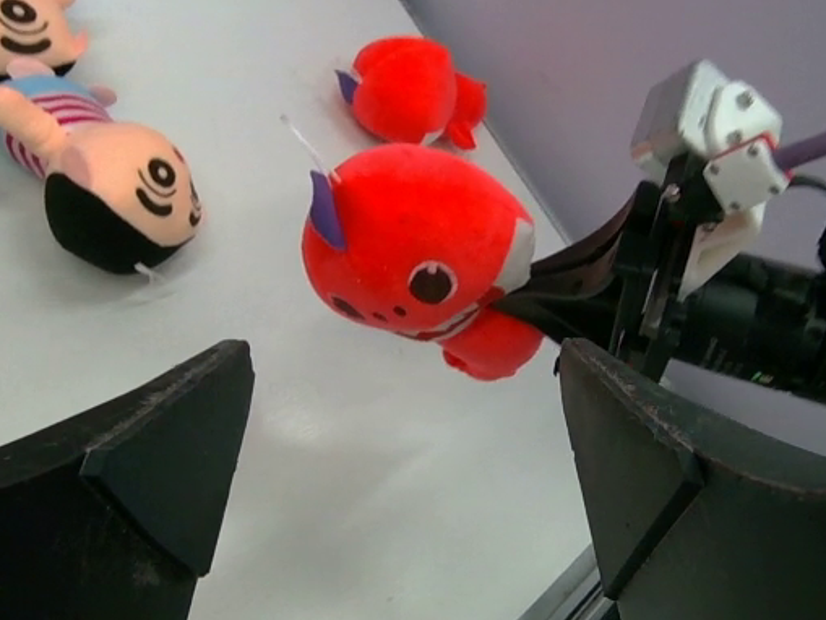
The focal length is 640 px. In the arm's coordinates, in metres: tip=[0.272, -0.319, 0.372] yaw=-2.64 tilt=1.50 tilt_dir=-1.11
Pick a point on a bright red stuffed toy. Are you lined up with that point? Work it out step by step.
Bright red stuffed toy: at (416, 239)
Spot straight below the gripper: (158, 581)
Error right in the picture: about 0.044 m
Error up in the picture: about 0.106 m
Picture right, in the arm's axes = (cos(yaw), sin(yaw)) = (cos(-2.64), sin(-2.64)) = (-0.877, -0.481)
Picture up, in the arm's axes = (-sin(yaw), cos(yaw)) = (0.481, -0.877)
Move = error right * picture right + error up * picture up = 0.044 * (-0.877, -0.481) + 0.106 * (0.481, -0.877) = (0.012, -0.114) m
New position = tip + move = (0.272, -0.319) + (0.012, -0.114) = (0.284, -0.433) m
Length of the move = sqrt(0.012^2 + (-0.114)^2) = 0.115 m
Lined up (within 0.02 m)? 0.115 >= 0.02, so no
